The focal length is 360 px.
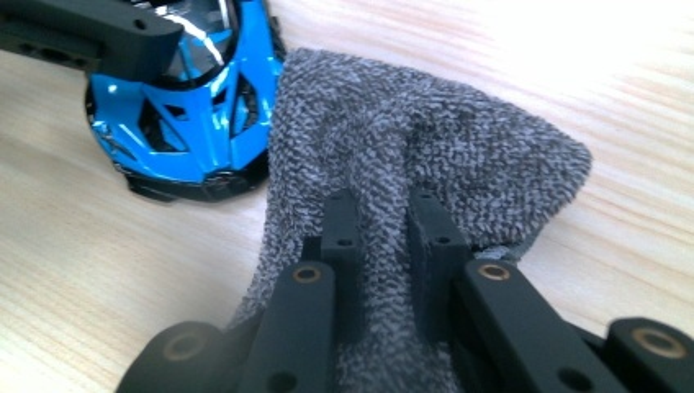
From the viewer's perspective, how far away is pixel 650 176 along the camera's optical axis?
0.131 meters

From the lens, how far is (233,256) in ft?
0.387

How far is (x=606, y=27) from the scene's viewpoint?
15.5 centimetres

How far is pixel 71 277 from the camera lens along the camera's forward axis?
0.375 ft

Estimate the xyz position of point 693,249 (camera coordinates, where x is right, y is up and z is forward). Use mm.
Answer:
(120, -19, 122)

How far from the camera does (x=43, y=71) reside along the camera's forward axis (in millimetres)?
141

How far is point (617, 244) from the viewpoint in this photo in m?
0.122

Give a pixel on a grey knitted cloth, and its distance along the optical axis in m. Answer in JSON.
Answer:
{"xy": [426, 148], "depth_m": 0.091}

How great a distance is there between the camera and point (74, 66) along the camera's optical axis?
95 mm

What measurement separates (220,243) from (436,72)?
0.106m

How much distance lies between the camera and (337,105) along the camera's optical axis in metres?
0.094

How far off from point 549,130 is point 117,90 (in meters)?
0.126

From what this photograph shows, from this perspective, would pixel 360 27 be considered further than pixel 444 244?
Yes

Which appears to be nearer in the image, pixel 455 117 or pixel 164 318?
pixel 455 117

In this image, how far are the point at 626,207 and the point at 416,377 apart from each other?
10.8 centimetres

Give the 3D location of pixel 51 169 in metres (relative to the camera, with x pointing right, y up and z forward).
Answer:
(-0.106, 0.010, 0.127)

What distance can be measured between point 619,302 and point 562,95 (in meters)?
0.080

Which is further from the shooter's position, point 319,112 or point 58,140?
point 58,140
